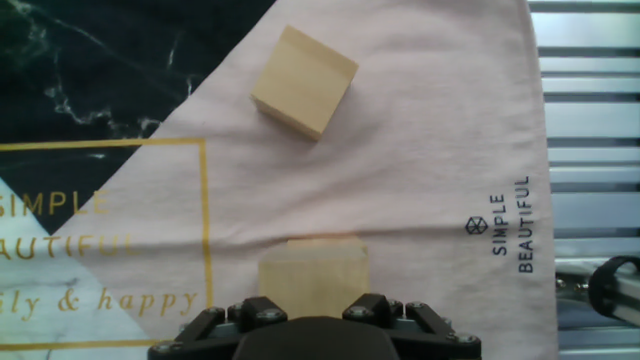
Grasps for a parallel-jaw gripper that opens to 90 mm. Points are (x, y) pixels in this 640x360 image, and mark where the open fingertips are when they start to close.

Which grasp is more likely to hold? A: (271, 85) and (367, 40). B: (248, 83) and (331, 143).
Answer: B

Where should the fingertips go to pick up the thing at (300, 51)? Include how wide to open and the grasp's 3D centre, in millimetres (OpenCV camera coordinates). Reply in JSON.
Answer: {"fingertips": [[258, 62], [350, 113]], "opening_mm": 82, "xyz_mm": [-15, -69, 356]}

